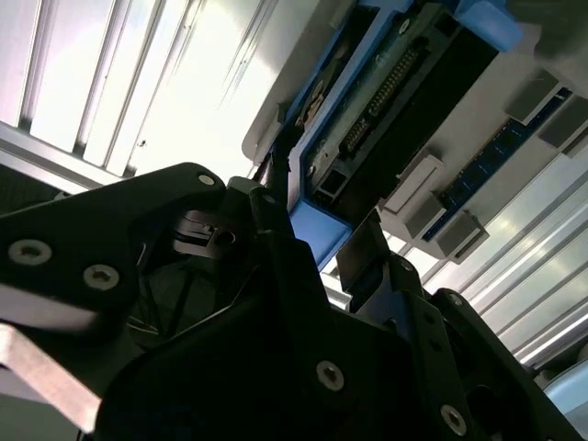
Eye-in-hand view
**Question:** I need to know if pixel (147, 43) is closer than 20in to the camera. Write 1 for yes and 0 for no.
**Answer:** 1

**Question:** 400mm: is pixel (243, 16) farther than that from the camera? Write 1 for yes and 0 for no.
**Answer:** 0

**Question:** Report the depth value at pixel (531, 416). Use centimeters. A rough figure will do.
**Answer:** 8cm

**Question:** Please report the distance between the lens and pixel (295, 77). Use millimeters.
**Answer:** 250mm

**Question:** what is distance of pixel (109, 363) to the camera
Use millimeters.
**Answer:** 61mm

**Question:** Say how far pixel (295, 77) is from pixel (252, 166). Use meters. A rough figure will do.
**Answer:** 0.08m

